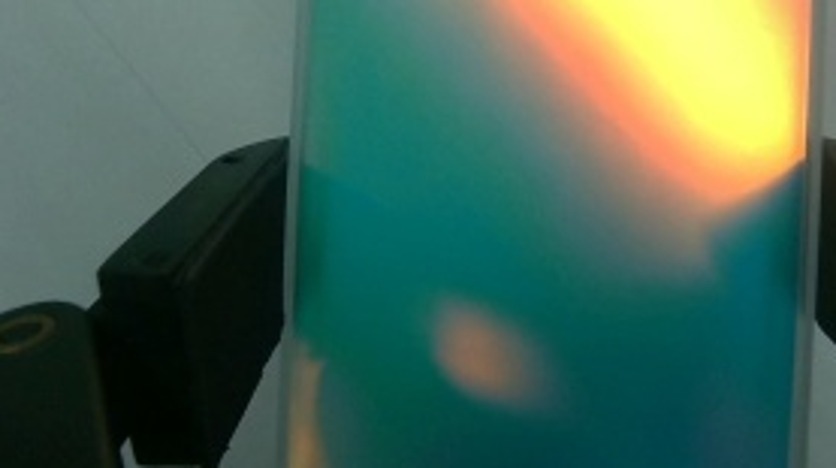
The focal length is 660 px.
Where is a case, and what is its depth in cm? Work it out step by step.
Location: (556, 131)
Edge pixels: (294, 135), (816, 153)
Span in pixels = √((816 − 294)² + (153 − 135)²) = 522 px
Actual span ≈ 6.3 cm
Distance from the camera = focal length × actual span ÷ span in pixels = 660 × 6.3 ÷ 522 = 8.0 cm
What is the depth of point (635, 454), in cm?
7.8
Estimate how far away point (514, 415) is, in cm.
7.9
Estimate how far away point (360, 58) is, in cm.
7.9
